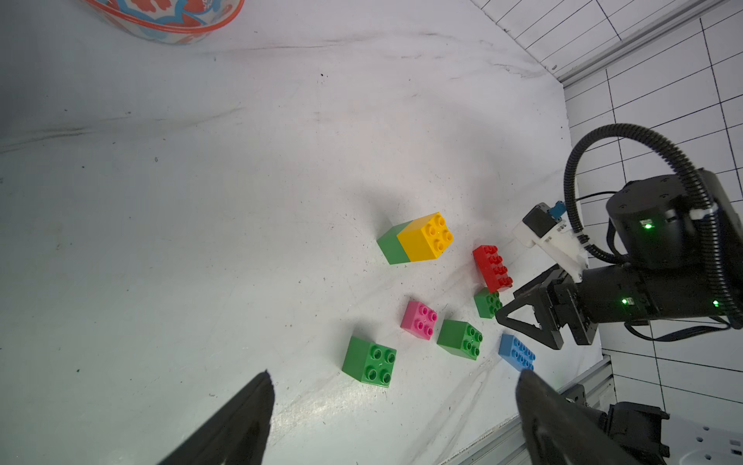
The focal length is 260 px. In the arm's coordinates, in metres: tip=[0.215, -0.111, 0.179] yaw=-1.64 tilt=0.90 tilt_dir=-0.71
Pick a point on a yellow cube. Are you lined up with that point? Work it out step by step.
Yellow cube: at (424, 238)
Going straight down, the gripper lands at: (269, 330)
Gap right in the image: about 0.110 m
Gap up in the image: about 0.076 m
Image right, in the arm's axes = (cos(yaw), sin(yaw)) = (cos(-1.64), sin(-1.64)) = (-0.069, -0.998)
Image up, in the arm's axes = (-sin(yaw), cos(yaw)) = (0.998, -0.069)
Move = gap right * image right + gap up * image up = 0.110 * (-0.069, -0.998) + 0.076 * (0.998, -0.069) = (0.068, -0.115) m
New position = tip + move = (0.215, -0.111) + (0.068, -0.115) = (0.283, -0.226) m
Length of the move = sqrt(0.068^2 + (-0.115)^2) = 0.134 m
Lined up (within 0.02 m)? 0.134 >= 0.02, so no
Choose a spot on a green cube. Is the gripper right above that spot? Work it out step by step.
Green cube: at (370, 359)
Going straight down, the gripper lands at: (269, 330)
Gap right in the image: about 0.077 m
Gap up in the image: about -0.025 m
Image right, in the arm's axes = (cos(yaw), sin(yaw)) = (cos(-1.64), sin(-1.64)) = (-0.069, -0.998)
Image up, in the arm's axes = (-sin(yaw), cos(yaw)) = (0.998, -0.069)
Move = gap right * image right + gap up * image up = 0.077 * (-0.069, -0.998) + (-0.025) * (0.998, -0.069) = (-0.030, -0.075) m
New position = tip + move = (0.215, -0.111) + (-0.030, -0.075) = (0.185, -0.186) m
Length of the move = sqrt((-0.030)^2 + (-0.075)^2) = 0.081 m
Lined up (within 0.02 m)? 0.081 >= 0.02, so no
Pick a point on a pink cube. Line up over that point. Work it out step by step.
Pink cube: at (419, 320)
Going straight down, the gripper lands at: (269, 330)
Gap right in the image: about 0.152 m
Gap up in the image: about 0.002 m
Image right, in the arm's axes = (cos(yaw), sin(yaw)) = (cos(-1.64), sin(-1.64)) = (-0.069, -0.998)
Image up, in the arm's axes = (-sin(yaw), cos(yaw)) = (0.998, -0.069)
Move = gap right * image right + gap up * image up = 0.152 * (-0.069, -0.998) + 0.002 * (0.998, -0.069) = (-0.008, -0.152) m
New position = tip + move = (0.215, -0.111) + (-0.008, -0.152) = (0.207, -0.263) m
Length of the move = sqrt((-0.008)^2 + (-0.152)^2) = 0.152 m
Lined up already (within 0.02 m)? 0.152 >= 0.02, so no
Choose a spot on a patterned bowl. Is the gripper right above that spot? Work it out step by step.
Patterned bowl: at (168, 21)
Going straight down, the gripper lands at: (269, 330)
Gap right in the image: about -0.096 m
Gap up in the image: about 0.222 m
Image right, in the arm's axes = (cos(yaw), sin(yaw)) = (cos(-1.64), sin(-1.64)) = (-0.069, -0.998)
Image up, in the arm's axes = (-sin(yaw), cos(yaw)) = (0.998, -0.069)
Move = gap right * image right + gap up * image up = -0.096 * (-0.069, -0.998) + 0.222 * (0.998, -0.069) = (0.228, 0.080) m
New position = tip + move = (0.215, -0.111) + (0.228, 0.080) = (0.443, -0.031) m
Length of the move = sqrt(0.228^2 + 0.080^2) = 0.242 m
Lined up (within 0.02 m)? 0.242 >= 0.02, so no
